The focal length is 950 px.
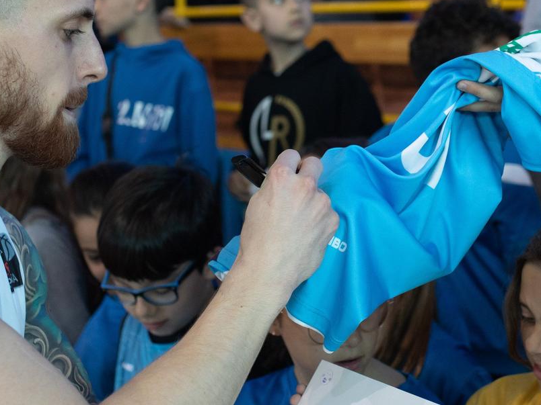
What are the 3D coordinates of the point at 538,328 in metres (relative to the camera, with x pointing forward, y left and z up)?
(1.76, -0.50, -0.24)

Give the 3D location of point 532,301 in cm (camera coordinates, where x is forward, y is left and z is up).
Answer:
(179, -50, -19)

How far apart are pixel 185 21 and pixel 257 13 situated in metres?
2.49

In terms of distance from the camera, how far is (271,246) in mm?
1277

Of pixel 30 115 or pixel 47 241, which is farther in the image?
pixel 47 241

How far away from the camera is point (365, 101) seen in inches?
147

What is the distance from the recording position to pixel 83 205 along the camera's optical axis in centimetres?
278

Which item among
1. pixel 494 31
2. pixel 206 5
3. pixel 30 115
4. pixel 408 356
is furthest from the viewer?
pixel 206 5

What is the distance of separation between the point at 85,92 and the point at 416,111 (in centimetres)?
52

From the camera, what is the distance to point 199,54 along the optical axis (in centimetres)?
732

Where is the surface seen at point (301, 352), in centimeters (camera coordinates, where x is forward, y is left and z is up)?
(181, -6, -29)

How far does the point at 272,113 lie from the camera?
388 cm

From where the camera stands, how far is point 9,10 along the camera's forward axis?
55.7 inches

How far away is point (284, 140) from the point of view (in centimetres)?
382

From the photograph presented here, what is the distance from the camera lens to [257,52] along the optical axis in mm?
6947

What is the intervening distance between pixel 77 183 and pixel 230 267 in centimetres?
155

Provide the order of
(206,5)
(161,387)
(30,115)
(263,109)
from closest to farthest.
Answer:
(161,387)
(30,115)
(263,109)
(206,5)

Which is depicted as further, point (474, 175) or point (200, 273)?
point (200, 273)

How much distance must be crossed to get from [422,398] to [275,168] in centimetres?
43

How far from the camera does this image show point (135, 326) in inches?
98.9

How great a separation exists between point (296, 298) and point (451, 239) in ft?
0.82

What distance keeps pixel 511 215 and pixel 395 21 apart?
151 inches

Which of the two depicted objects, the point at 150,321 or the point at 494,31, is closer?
the point at 150,321
